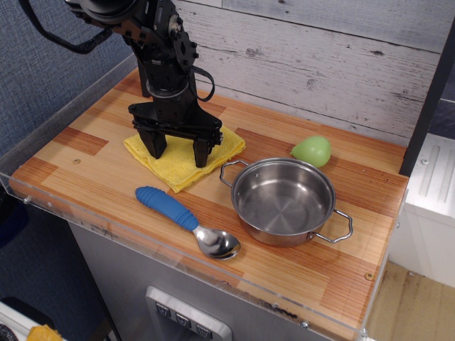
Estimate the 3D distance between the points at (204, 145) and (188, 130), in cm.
2.6
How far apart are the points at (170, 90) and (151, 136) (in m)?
0.078
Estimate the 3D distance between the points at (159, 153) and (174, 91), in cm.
11.4
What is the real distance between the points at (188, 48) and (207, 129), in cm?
9.0
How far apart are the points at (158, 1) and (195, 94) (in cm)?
14.1
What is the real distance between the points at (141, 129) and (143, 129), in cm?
0.2
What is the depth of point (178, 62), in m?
0.378
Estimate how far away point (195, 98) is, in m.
0.462
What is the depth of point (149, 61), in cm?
38.2
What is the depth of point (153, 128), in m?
0.467
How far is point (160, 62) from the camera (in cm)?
38.0
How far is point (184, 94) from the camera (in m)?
0.426
